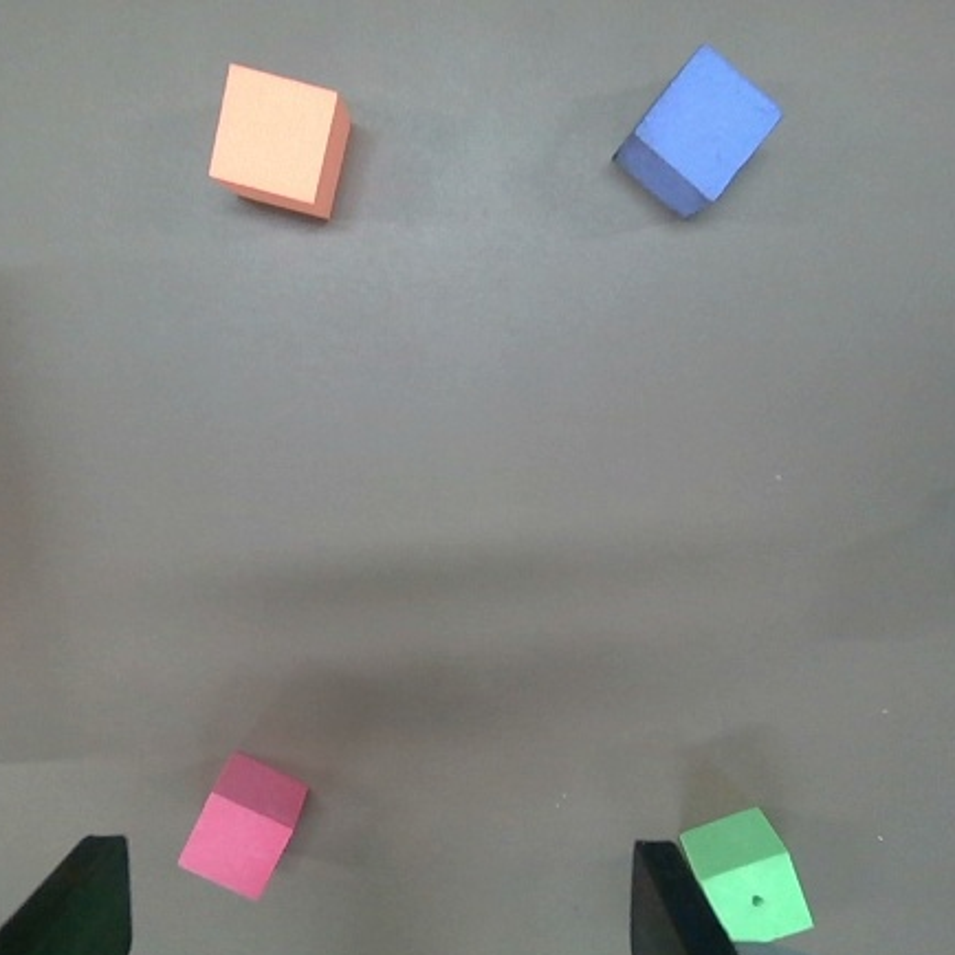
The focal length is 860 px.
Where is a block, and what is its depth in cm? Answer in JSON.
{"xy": [711, 119], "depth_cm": 45.9}
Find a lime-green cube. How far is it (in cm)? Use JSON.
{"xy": [736, 857], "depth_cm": 56.9}
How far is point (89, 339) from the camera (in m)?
0.55
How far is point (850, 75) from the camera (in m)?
0.51
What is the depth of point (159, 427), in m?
0.56
